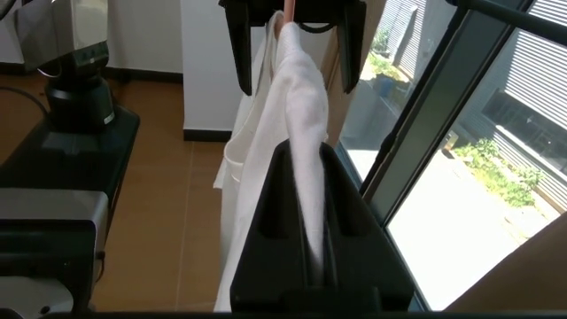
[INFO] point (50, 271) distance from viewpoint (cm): 35.0
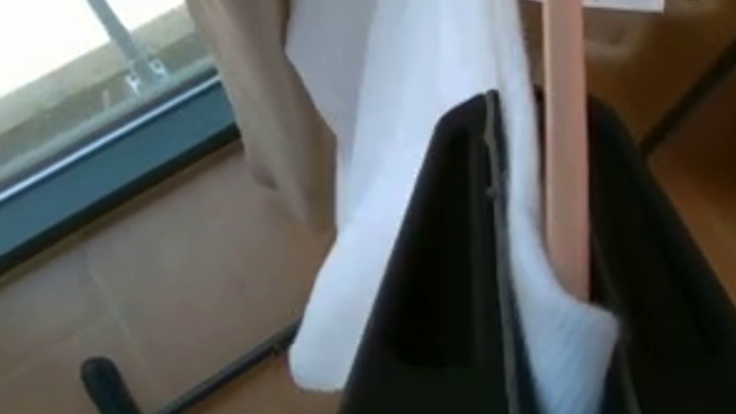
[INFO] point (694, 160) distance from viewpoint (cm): 123.5
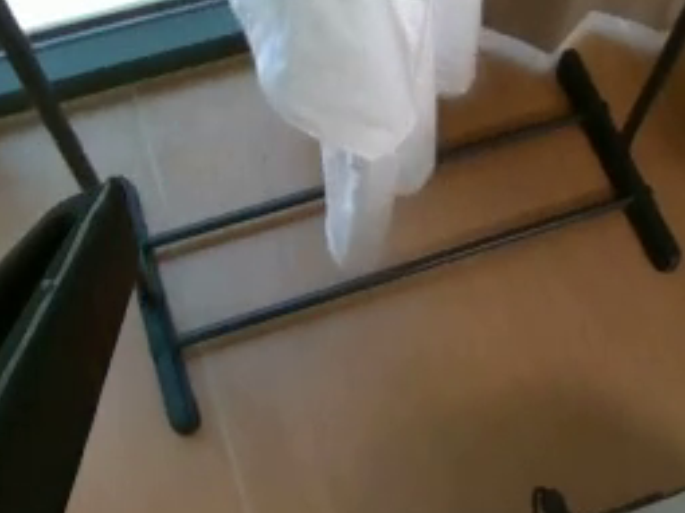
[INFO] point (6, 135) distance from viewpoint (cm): 137.8
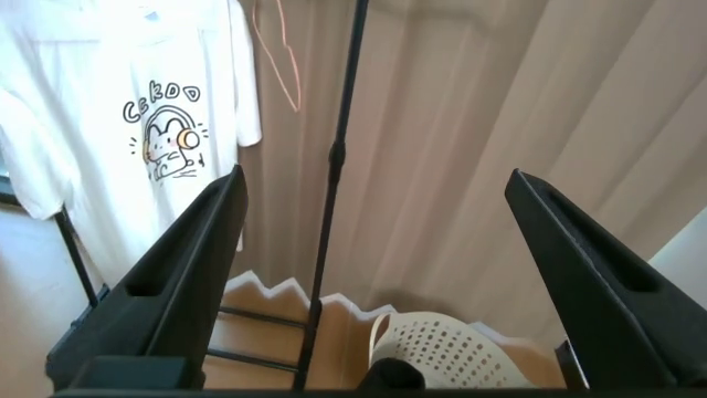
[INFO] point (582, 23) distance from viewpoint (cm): 68.5
